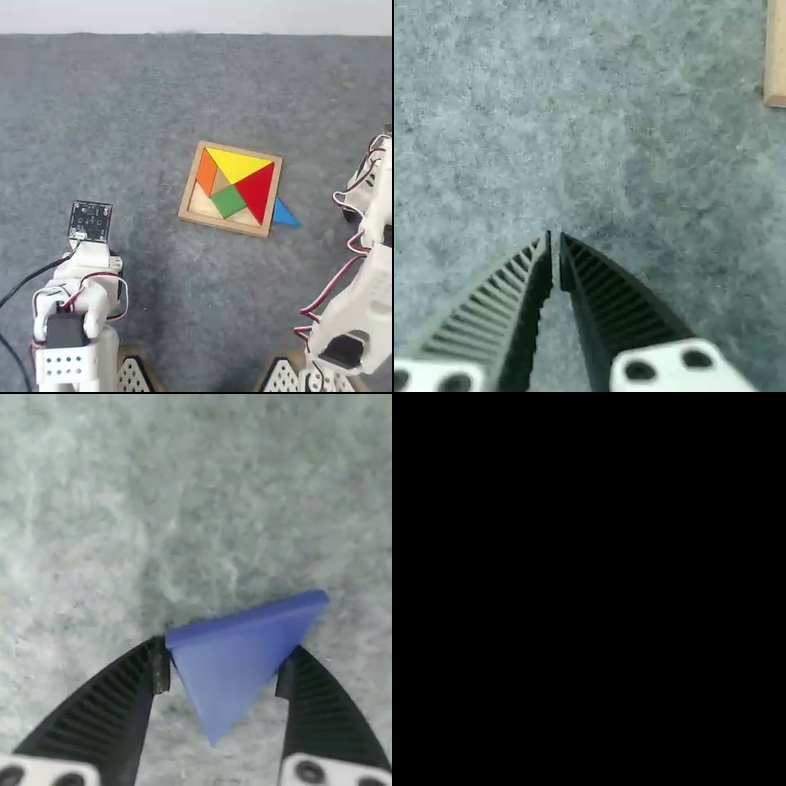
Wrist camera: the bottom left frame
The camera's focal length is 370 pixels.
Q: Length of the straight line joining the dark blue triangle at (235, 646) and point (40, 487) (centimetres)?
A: approx. 7.0 centimetres
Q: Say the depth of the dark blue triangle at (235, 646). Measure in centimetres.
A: approx. 10.9 centimetres
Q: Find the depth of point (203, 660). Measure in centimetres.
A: approx. 11.2 centimetres
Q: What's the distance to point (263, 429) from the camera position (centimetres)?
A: approx. 8.9 centimetres
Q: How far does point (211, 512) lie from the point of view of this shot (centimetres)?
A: approx. 9.9 centimetres
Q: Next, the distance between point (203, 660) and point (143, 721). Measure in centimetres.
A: approx. 2.4 centimetres
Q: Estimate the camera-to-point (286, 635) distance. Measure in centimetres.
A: approx. 10.7 centimetres
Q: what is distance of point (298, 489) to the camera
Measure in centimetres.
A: approx. 9.5 centimetres
